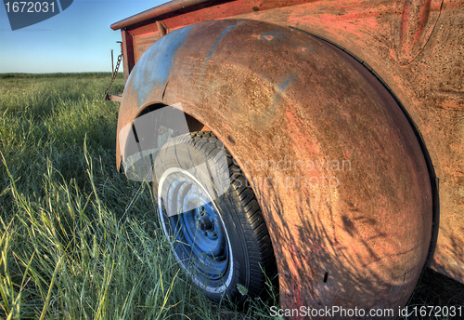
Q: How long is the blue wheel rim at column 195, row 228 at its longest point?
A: ~44.1 cm.
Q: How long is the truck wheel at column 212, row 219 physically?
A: ~59.9 cm.
